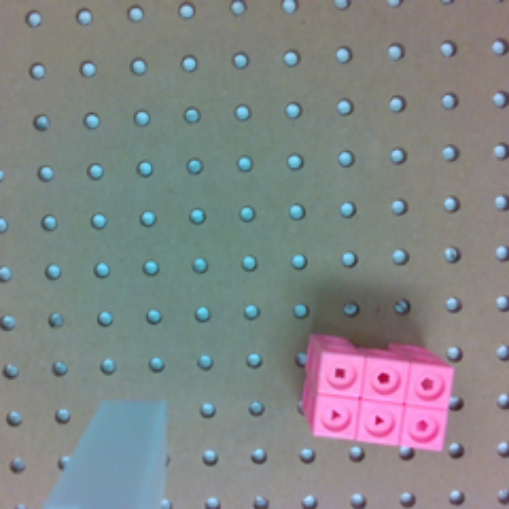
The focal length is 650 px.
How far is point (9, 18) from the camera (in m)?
0.325
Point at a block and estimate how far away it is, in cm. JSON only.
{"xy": [380, 420], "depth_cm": 29.8}
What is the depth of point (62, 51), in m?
0.325
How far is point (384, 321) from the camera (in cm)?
33.2
